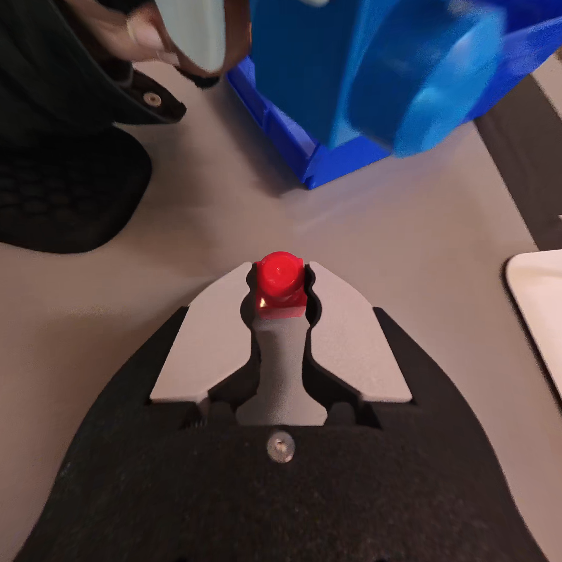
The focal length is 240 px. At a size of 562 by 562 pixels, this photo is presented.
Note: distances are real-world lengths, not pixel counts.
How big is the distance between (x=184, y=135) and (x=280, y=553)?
11.52 inches

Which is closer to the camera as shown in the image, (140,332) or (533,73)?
(140,332)

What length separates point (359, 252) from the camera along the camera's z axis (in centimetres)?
21.7

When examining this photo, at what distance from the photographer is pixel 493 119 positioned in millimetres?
295

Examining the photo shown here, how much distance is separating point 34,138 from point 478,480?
295 millimetres

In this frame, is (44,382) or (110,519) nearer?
(110,519)

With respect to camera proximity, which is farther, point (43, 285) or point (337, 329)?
point (43, 285)

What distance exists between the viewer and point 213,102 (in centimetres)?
25.6

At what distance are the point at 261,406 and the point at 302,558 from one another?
0.462 feet

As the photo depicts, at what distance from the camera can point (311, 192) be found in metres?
0.233

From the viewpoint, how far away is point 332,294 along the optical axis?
0.333 feet

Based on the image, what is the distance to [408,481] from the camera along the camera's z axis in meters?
0.045

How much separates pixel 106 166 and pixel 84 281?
0.098 meters

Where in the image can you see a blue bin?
(291,127)

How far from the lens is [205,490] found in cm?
4.3

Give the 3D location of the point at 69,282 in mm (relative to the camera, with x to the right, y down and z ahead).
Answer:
(-163, 1, 182)

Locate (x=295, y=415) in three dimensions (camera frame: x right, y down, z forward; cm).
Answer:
(1.1, 9.6, 16.9)

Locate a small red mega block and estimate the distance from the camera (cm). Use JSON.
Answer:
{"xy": [279, 286], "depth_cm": 12.7}

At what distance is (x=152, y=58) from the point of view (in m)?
0.120
